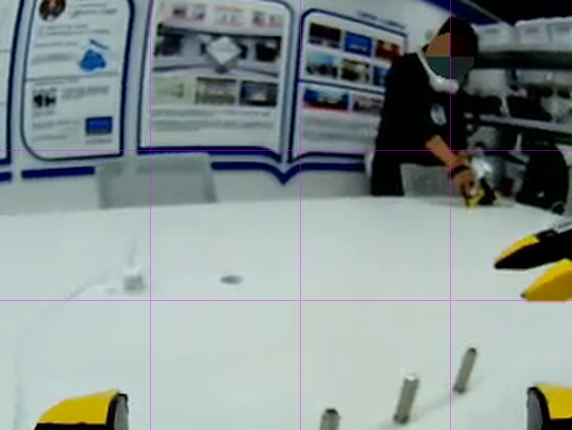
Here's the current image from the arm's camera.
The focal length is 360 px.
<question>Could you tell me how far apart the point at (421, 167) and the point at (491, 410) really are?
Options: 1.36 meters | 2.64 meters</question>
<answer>1.36 meters</answer>
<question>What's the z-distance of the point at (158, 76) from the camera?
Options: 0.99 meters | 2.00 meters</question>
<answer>2.00 meters</answer>
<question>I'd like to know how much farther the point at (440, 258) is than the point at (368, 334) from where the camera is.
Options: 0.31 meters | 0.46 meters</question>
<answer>0.31 meters</answer>
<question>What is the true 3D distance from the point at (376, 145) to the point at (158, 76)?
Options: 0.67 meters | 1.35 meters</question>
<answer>1.35 meters</answer>
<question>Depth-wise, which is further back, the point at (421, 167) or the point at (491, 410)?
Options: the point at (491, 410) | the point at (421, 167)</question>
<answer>the point at (421, 167)</answer>
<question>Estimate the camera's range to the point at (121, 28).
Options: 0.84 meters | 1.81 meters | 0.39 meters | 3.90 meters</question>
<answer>1.81 meters</answer>
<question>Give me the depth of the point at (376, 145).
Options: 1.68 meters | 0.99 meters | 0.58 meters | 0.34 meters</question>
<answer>1.68 meters</answer>
